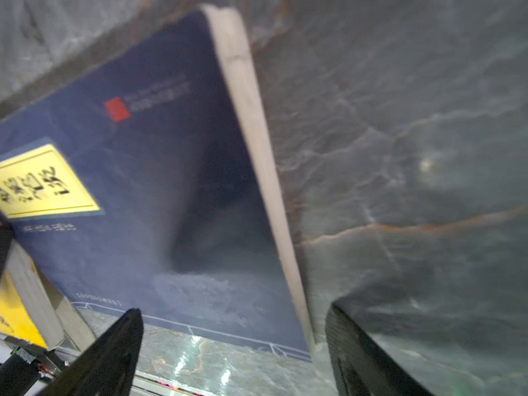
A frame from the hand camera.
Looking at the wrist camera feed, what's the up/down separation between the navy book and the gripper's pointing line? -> Go 4.7 centimetres up.
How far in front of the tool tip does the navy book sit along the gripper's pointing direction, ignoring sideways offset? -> 1.6 centimetres forward.
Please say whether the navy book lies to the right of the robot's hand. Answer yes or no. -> no
